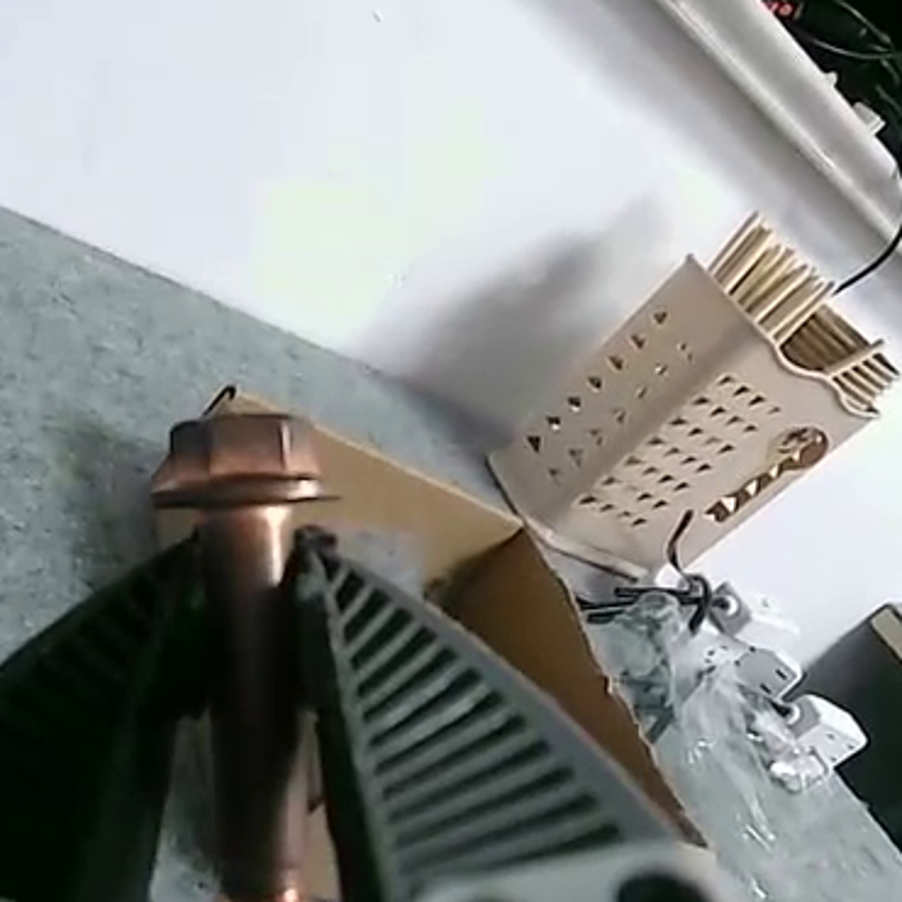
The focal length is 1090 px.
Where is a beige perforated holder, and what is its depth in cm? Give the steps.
Pixel: (691, 413)
Edges: (574, 541), (825, 295)
Size in pixels = √((825 - 574)² + (541 - 295)²) = 351 px
True size ≈ 18.8 cm
Distance from the camera = focal length × true size / size in pixels = 1090 × 18.8 / 351 = 58.4 cm
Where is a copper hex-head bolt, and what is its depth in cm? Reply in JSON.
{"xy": [242, 471], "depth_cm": 10.9}
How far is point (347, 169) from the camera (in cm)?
53.1
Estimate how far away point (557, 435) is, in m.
0.61
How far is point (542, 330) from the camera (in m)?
0.67
